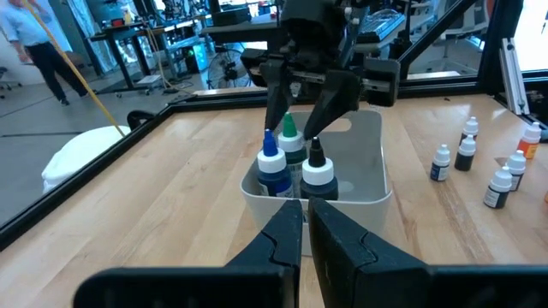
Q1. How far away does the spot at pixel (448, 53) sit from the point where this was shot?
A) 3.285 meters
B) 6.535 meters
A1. A) 3.285 meters

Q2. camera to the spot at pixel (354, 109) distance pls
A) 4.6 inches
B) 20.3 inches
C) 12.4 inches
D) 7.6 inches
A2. C) 12.4 inches

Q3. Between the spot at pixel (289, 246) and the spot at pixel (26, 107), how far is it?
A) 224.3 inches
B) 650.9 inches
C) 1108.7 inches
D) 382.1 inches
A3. A) 224.3 inches

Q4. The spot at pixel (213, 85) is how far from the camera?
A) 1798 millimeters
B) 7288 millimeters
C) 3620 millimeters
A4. C) 3620 millimeters

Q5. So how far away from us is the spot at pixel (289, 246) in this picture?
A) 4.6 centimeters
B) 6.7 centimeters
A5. B) 6.7 centimeters

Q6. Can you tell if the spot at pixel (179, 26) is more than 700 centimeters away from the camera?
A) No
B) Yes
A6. A) No

